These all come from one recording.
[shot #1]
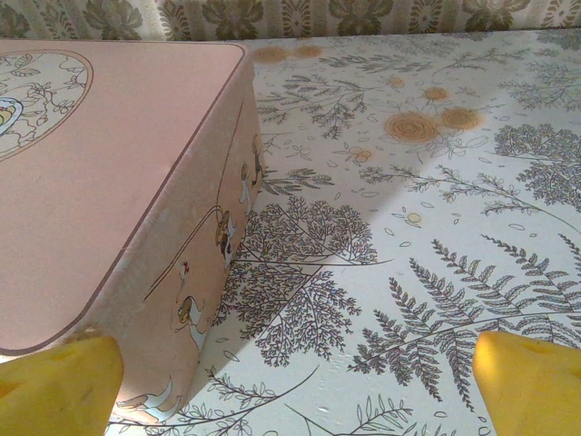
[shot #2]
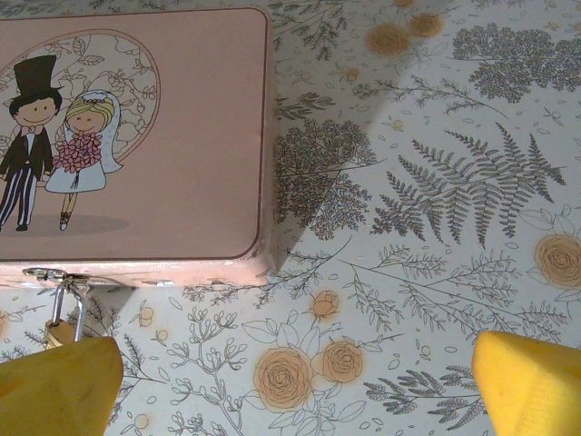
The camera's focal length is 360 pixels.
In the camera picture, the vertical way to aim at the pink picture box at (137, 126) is up.
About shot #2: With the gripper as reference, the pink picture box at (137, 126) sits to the left.
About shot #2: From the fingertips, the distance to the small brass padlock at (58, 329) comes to 212 millimeters.
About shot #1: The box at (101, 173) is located 96 millimeters from the end effector's fingertips.
